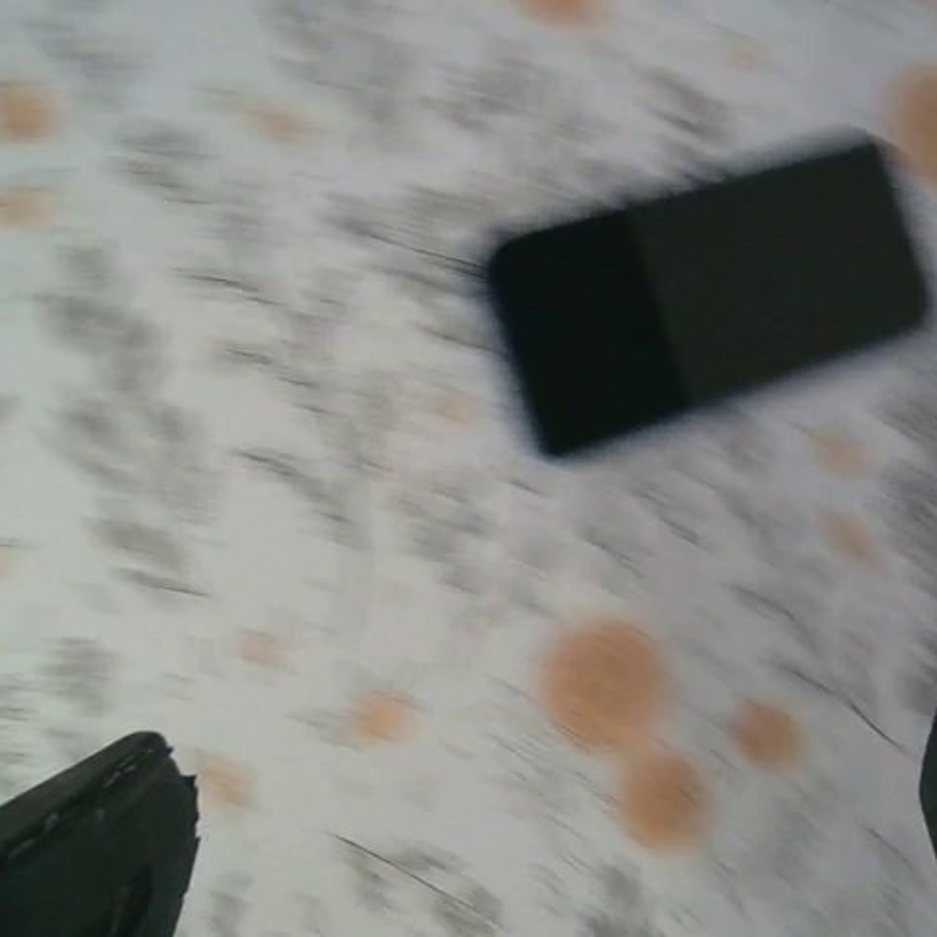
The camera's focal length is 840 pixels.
- camera to the phone near [678, 297] distance pls
Tell me briefly.
- Approximately 25.6 centimetres.
- Please work out how wide the phone near [678, 297] is. Tell me briefly.
- The phone near [678, 297]: about 6.4 centimetres.
